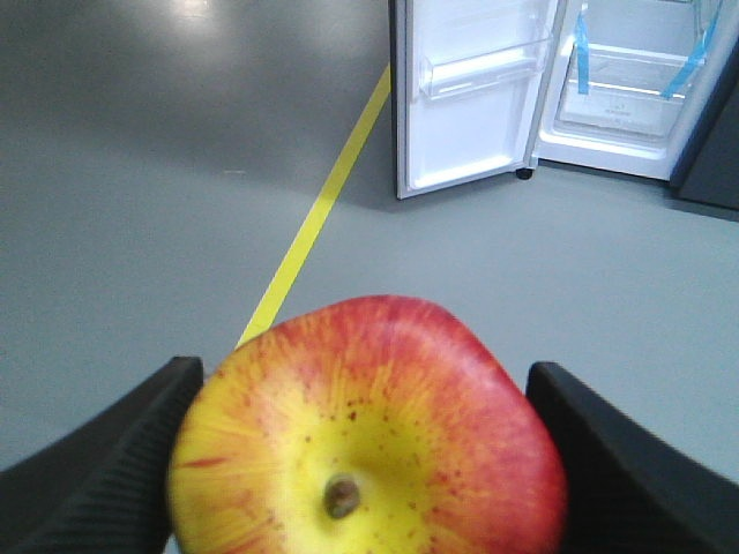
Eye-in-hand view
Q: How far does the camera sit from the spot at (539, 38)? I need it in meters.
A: Approximately 1.238 meters.
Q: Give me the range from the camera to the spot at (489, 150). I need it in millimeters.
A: 1497 millimeters, roughly.
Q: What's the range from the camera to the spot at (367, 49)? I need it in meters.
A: 2.075 meters.
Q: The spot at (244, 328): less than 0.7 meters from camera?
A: no
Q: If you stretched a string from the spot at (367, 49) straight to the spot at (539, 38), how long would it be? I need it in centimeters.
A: ~95.9 centimeters
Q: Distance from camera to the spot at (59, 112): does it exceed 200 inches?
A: no
